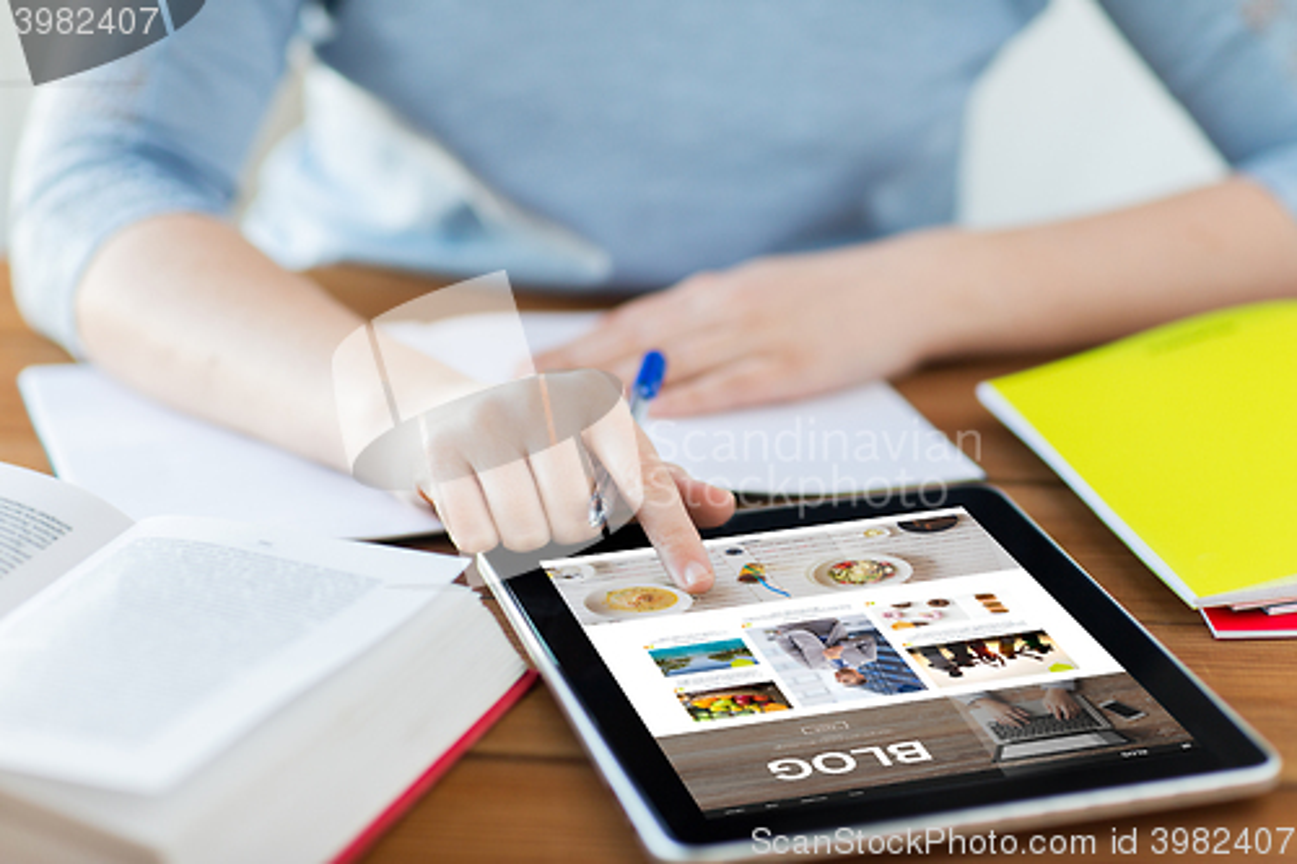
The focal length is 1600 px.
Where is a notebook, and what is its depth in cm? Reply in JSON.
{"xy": [330, 502], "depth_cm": 66.0}
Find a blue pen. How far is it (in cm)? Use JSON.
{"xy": [639, 413], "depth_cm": 72.9}
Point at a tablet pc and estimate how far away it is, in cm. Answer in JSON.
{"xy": [870, 683], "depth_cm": 54.2}
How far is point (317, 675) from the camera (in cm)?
49.0
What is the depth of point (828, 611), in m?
0.577
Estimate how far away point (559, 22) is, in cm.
89.5
